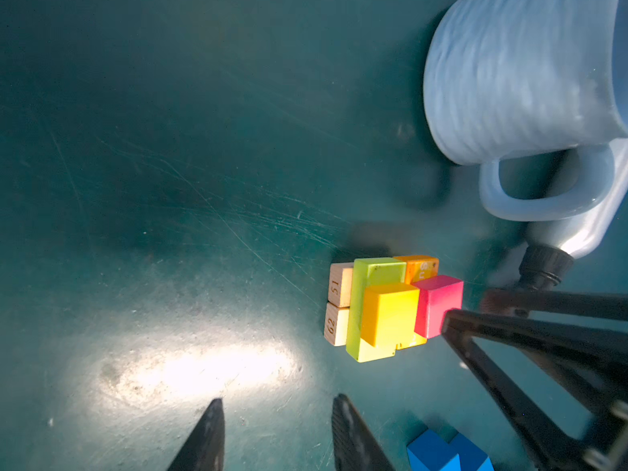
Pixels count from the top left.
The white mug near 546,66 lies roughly 0.18 m from the fingertips.
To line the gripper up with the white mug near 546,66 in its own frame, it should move 0.13 m to the right and 0.10 m up.
